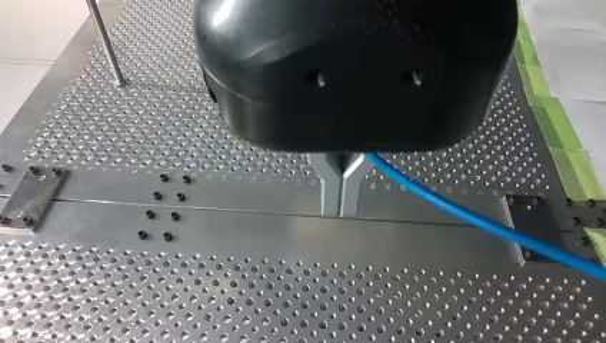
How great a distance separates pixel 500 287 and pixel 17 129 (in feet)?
2.229

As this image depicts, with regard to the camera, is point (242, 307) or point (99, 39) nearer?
point (242, 307)

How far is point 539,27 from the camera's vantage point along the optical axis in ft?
2.775

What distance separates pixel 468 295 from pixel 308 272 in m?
0.177

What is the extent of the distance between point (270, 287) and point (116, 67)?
0.438m

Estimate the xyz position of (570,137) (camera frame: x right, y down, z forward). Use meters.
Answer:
(0.387, -0.070, 0.642)

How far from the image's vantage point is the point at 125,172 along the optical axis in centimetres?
58.2

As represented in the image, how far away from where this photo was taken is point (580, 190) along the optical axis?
1.893 ft

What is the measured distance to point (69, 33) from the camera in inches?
66.50

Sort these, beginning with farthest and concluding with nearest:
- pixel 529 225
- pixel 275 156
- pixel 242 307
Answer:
pixel 275 156 → pixel 529 225 → pixel 242 307

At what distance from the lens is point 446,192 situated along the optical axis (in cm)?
57.2

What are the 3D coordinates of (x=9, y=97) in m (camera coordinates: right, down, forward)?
(-1.147, -0.335, 1.668)

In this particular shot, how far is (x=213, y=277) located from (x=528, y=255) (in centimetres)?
36.0

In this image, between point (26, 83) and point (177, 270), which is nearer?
point (177, 270)

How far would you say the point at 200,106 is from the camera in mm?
672

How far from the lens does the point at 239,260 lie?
49.9 cm

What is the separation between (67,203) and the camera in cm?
54.7
